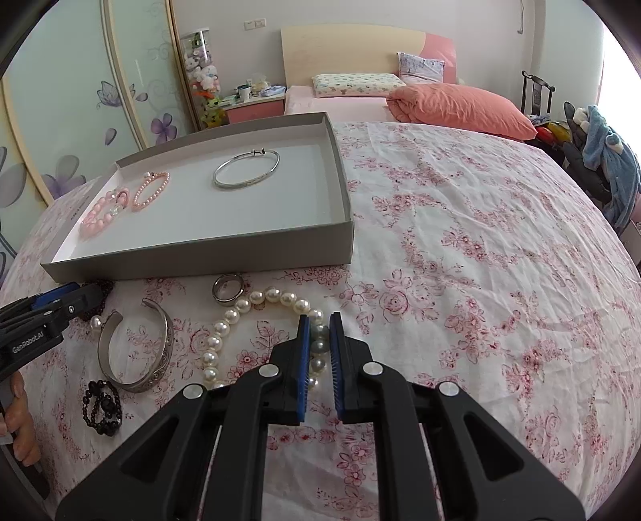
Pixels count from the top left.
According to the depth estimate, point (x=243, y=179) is 22.9 centimeters from the camera.
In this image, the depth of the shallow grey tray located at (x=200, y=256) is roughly 13.9 centimeters.
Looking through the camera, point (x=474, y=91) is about 82.4 centimeters away.
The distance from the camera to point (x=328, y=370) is 11.5 centimeters.
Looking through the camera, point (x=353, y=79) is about 141.3 centimeters away.
